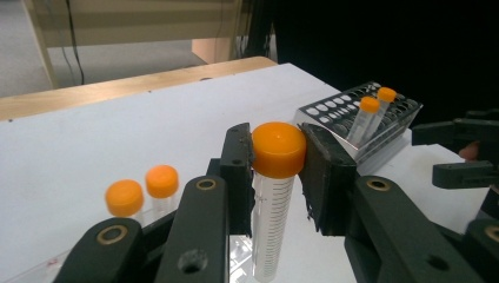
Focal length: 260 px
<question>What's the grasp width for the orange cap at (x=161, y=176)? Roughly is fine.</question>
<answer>2 centimeters or so.</answer>
